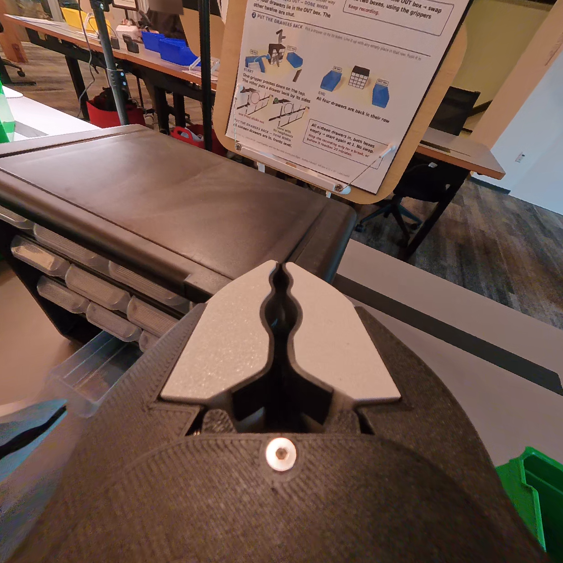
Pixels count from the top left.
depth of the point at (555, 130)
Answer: roughly 306.8 centimeters
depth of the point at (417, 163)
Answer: roughly 143.7 centimeters
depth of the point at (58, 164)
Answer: roughly 18.4 centimeters
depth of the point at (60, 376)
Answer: roughly 27.0 centimeters
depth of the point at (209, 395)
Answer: roughly 6.4 centimeters
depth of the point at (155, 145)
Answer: roughly 23.8 centimeters
